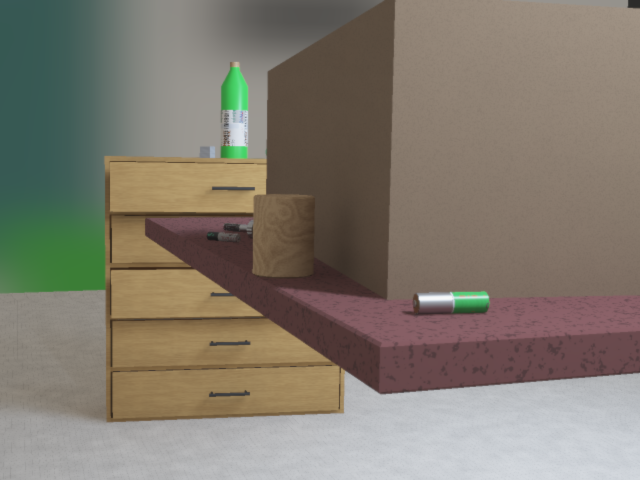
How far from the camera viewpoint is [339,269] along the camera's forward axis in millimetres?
771

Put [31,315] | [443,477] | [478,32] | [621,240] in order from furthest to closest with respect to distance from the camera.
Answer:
[31,315], [443,477], [621,240], [478,32]

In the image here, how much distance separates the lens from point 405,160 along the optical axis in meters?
0.617

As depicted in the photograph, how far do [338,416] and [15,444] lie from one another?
99.3cm

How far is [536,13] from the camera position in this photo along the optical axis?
627 millimetres

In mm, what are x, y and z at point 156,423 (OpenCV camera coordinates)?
(-513, 576, 2668)

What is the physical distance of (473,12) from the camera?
24.28 inches

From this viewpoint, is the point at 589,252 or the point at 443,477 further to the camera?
the point at 443,477

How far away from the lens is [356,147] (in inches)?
27.98

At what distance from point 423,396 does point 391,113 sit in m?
2.517

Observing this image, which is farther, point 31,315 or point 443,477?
point 31,315

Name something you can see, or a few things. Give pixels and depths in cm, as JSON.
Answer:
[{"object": "battery", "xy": [223, 237], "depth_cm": 101.1}]

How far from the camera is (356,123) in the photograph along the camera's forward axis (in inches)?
27.97

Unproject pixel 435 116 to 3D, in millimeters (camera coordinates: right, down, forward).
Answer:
(84, -90, 619)

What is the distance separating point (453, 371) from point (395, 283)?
13.9 centimetres

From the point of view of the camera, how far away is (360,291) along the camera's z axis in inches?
26.04

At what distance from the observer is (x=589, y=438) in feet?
8.539

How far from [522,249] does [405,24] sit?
0.189 metres
